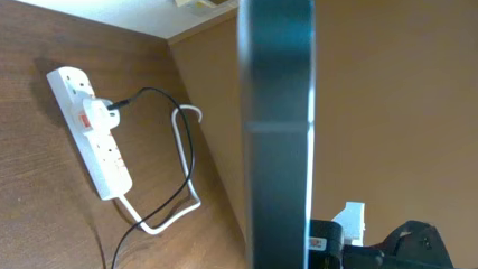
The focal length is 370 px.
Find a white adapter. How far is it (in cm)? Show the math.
Location: (92, 121)
Opposite edges: (70, 67), (126, 192)
Span in the image = sqrt((126 - 70)**2 + (192 - 67)**2) = 137 px
Physical span ~ 20.4 cm
Distance from the camera = focal length * physical span / span in the image = 370 * 20.4 / 137 = 55.1 cm
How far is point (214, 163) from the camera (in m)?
1.009
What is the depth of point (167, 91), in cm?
87.6
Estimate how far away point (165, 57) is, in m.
0.919
